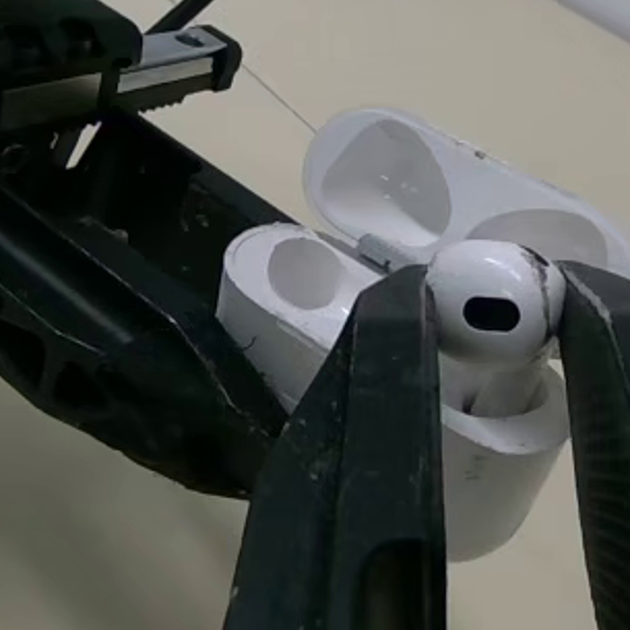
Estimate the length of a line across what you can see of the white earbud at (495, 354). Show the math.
True size ≈ 2.2 cm
Edges: (495, 242), (495, 416)
Apparent size = 416 - 242 = 174 px
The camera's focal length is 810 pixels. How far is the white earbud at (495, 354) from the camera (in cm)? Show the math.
Depth = focal length · true size / apparent size = 810 · 2.2 / 174 = 10.2 cm
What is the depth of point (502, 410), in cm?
10.0
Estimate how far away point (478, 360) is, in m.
0.095
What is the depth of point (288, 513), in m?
0.061
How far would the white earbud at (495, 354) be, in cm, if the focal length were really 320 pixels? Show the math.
Depth = focal length · true size / apparent size = 320 · 2.2 / 174 = 4.0 cm
